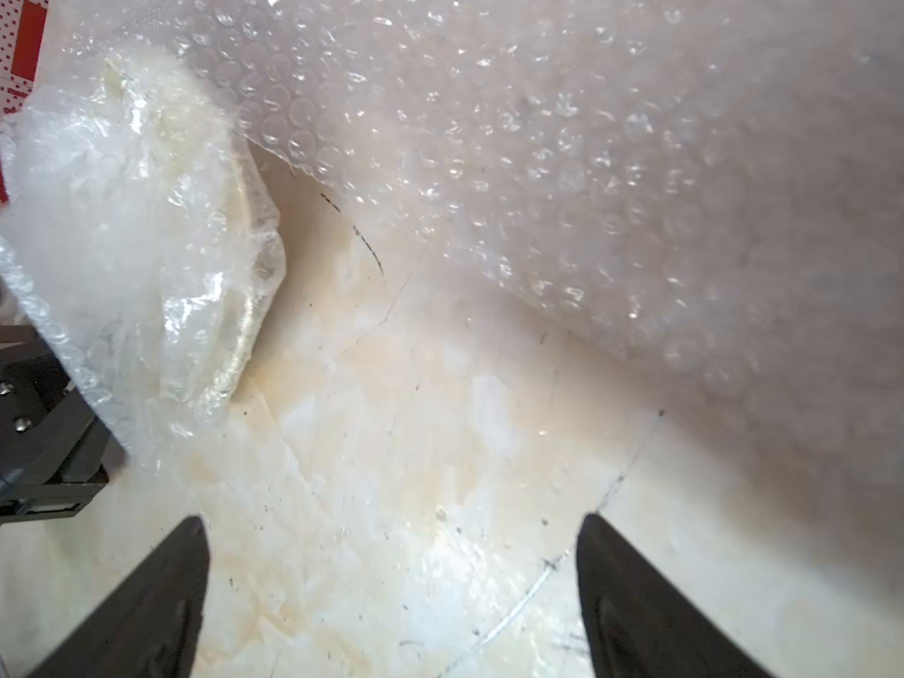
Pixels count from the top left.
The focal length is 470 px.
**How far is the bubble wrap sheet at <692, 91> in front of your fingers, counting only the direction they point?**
75 millimetres.

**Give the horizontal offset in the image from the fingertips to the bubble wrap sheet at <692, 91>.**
Right 83 millimetres.

